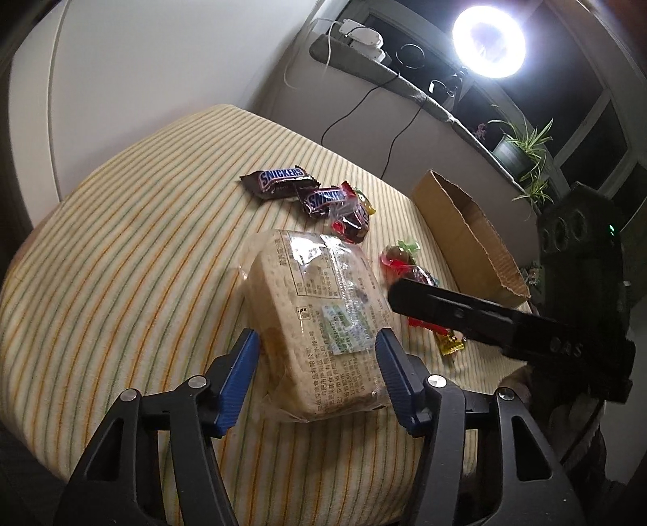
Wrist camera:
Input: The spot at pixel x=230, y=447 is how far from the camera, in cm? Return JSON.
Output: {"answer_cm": 9.4}
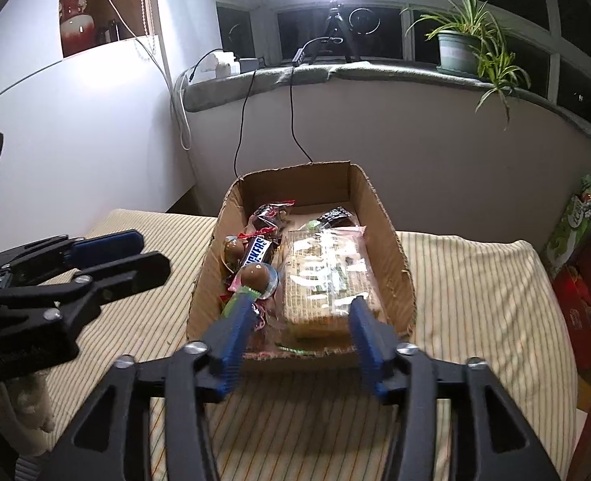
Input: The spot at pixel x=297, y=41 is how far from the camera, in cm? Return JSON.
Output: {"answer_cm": 100.3}
